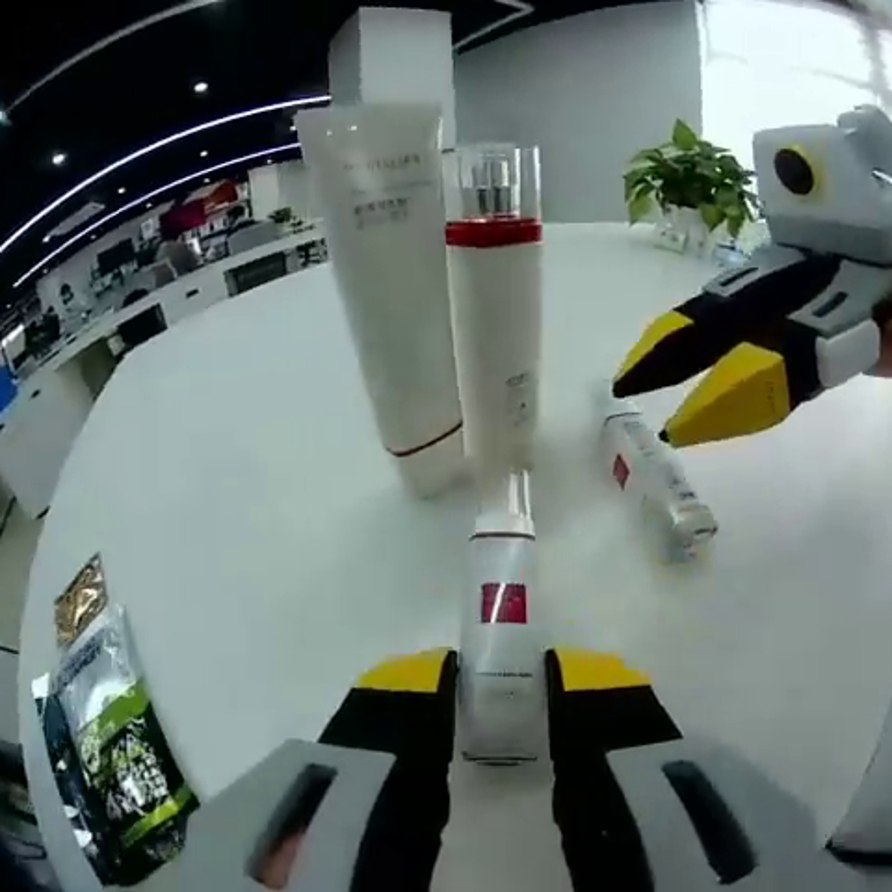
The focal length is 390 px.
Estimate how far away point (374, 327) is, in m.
0.14
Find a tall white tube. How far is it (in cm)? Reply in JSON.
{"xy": [370, 157], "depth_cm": 10.1}
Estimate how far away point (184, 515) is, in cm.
20.1
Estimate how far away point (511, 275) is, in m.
0.16
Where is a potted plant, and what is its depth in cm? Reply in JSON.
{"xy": [684, 177], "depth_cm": 67.7}
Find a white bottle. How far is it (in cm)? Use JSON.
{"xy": [502, 655], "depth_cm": 10.9}
